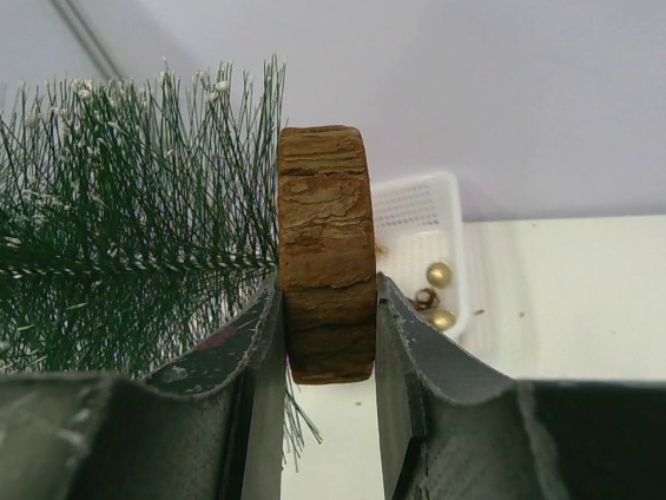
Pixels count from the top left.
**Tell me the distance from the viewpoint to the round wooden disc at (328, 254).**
The round wooden disc at (328, 254) is at a depth of 5.0 in.

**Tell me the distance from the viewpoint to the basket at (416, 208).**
The basket at (416, 208) is at a depth of 32.3 in.

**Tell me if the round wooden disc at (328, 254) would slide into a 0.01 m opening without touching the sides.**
No.

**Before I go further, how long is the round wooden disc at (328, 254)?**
The longest visible dimension of the round wooden disc at (328, 254) is 3.0 in.

